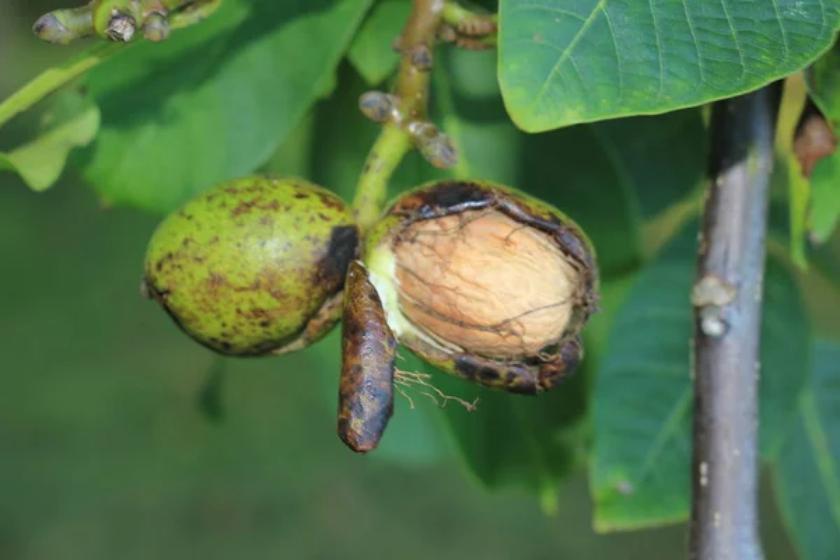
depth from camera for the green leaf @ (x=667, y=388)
44cm.

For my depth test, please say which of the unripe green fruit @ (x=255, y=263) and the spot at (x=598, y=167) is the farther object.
The spot at (x=598, y=167).

